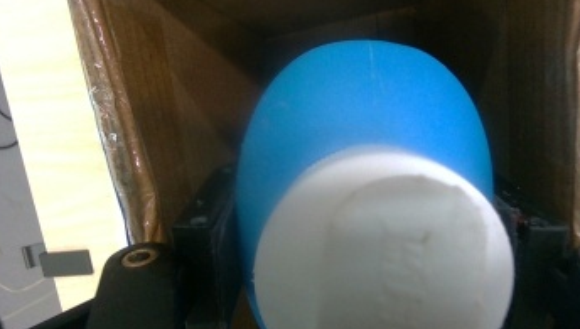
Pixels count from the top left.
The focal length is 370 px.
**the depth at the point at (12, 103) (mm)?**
294 mm.

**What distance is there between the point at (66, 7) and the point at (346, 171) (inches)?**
11.4 in.

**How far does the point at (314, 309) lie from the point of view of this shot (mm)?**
61 mm.

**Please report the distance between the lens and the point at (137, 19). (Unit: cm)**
7.5 cm.

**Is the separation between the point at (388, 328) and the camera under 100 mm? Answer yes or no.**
Yes.

